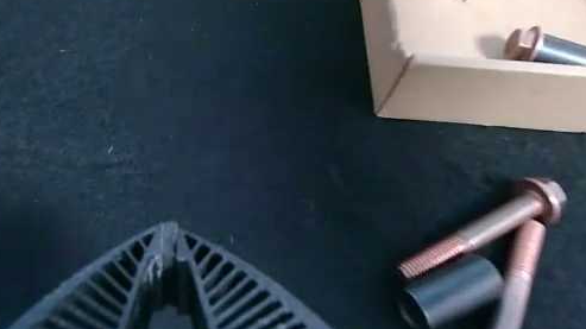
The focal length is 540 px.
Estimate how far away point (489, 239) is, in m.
0.20
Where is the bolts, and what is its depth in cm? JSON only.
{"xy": [484, 228], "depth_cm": 20.0}
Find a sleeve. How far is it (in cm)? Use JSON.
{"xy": [451, 292], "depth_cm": 18.2}
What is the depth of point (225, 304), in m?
0.10
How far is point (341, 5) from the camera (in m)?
0.27
